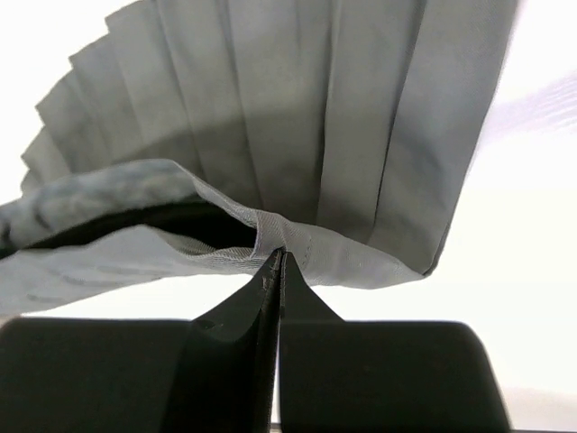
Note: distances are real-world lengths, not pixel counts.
<question>Quick check: how far is point [508, 40] from point [453, 124]? Use a full sentence.</question>
<answer>Between point [508, 40] and point [453, 124], the distance is 0.054 meters.</answer>
<question>Between point [544, 255] and point [418, 413], how far is it? Use a full sentence.</question>
<answer>Point [544, 255] lies at a distance from point [418, 413] of about 0.263 meters.</answer>
<question>What's the range from the camera to point [453, 124]? Use a full sentence.</question>
<answer>The camera depth at point [453, 124] is 0.233 meters.</answer>
<question>How far back from the lens is point [418, 413]? Use a full sentence.</question>
<answer>Point [418, 413] sits 0.029 meters from the camera.</answer>
<question>Which is closer to where the photo was taken from, point [546, 98] or point [121, 129]? Use a full sentence.</question>
<answer>Between point [546, 98] and point [121, 129], the one closer to the camera is point [546, 98].</answer>
<question>Report the depth value at point [544, 255]. Use a full sentence.</question>
<answer>In camera coordinates, point [544, 255] has a depth of 0.238 meters.</answer>
<question>distance camera point [508, 40]
Use a full sentence.</question>
<answer>Relative to the camera, point [508, 40] sits at a depth of 0.201 meters.</answer>
<question>How far is point [413, 187] from me, looking through this camera? Use a full sentence.</question>
<answer>The photo places point [413, 187] at a depth of 0.260 meters.</answer>
